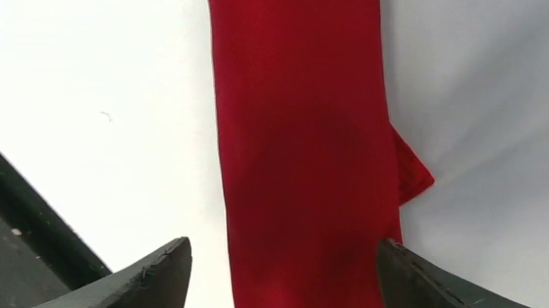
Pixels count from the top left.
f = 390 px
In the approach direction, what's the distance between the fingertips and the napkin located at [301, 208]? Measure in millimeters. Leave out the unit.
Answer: 13
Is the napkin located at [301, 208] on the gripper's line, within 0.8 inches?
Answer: yep
